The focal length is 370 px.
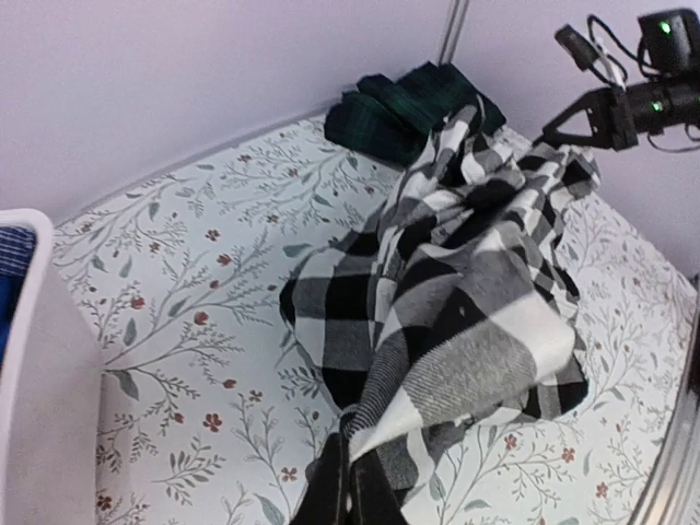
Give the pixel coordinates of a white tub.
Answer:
[33, 417]

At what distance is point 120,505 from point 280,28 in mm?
589

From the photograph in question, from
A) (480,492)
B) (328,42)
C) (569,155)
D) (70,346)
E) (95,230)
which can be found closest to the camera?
(70,346)

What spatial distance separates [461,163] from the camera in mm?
291

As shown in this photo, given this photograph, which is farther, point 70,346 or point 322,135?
point 322,135

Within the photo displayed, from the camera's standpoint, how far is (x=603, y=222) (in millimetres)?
542

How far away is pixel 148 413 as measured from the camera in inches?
11.05

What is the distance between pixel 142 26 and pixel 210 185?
0.224 meters

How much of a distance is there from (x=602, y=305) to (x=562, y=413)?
0.661ft

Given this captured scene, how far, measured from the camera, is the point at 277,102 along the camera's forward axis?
0.552 metres

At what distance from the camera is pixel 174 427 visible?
10.97 inches

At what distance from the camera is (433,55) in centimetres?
73.8

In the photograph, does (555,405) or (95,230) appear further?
(95,230)

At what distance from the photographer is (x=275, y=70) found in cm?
50.5

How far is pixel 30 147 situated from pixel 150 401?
0.324 meters

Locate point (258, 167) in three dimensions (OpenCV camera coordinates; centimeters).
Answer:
(-12.1, -12.3, 49.3)

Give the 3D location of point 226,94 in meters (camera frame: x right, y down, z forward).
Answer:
(-0.170, -0.232, 0.477)

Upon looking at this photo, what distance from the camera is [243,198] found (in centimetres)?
45.4
